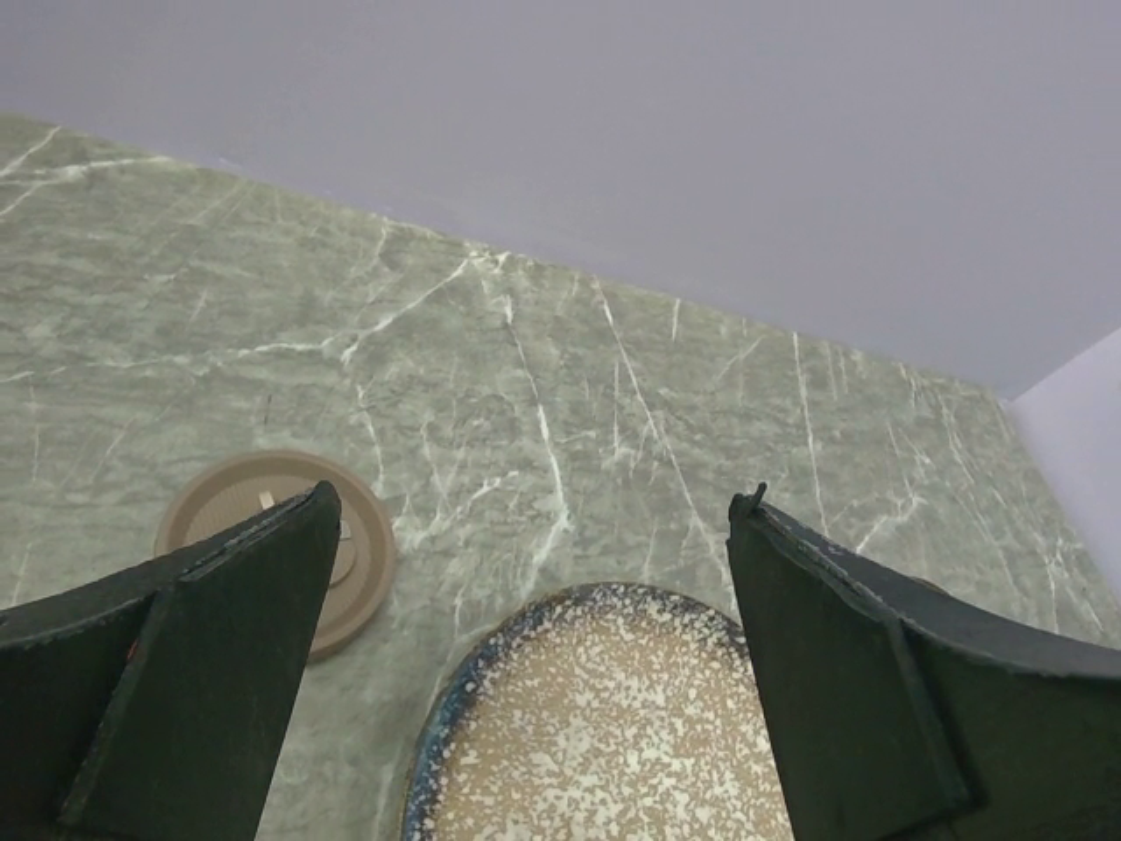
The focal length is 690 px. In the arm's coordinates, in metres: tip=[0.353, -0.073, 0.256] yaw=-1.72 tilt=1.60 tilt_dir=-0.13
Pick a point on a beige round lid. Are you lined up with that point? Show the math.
Beige round lid: at (242, 486)
Spot straight below the gripper: (327, 774)
Error right in the picture ~ -0.078 m
Error up in the picture ~ 0.128 m
Picture right, in the arm's axes = (cos(yaw), sin(yaw)) = (cos(-1.72), sin(-1.72)) = (-0.149, -0.989)
Picture up, in the arm's axes = (-sin(yaw), cos(yaw)) = (0.989, -0.149)
Move = error right * picture right + error up * picture up = -0.078 * (-0.149, -0.989) + 0.128 * (0.989, -0.149) = (0.138, 0.058) m
Goal = tip + move = (0.353, -0.073) + (0.138, 0.058) = (0.491, -0.015) m
Distance to move = sqrt(0.138**2 + 0.058**2) = 0.150 m
Lined up (within 0.02 m)? 0.150 >= 0.02, so no
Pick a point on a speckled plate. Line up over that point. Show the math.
Speckled plate: at (601, 717)
Spot straight below the gripper: (327, 774)
Error right in the picture ~ 0.138 m
Error up in the picture ~ 0.044 m
Picture right, in the arm's axes = (cos(yaw), sin(yaw)) = (cos(-1.72), sin(-1.72)) = (-0.149, -0.989)
Picture up, in the arm's axes = (-sin(yaw), cos(yaw)) = (0.989, -0.149)
Move = error right * picture right + error up * picture up = 0.138 * (-0.149, -0.989) + 0.044 * (0.989, -0.149) = (0.023, -0.143) m
Goal = tip + move = (0.353, -0.073) + (0.023, -0.143) = (0.376, -0.216) m
Distance to move = sqrt(0.023**2 + (-0.143)**2) = 0.145 m
Lined up to begin with (within 0.02 m)? 0.145 >= 0.02, so no
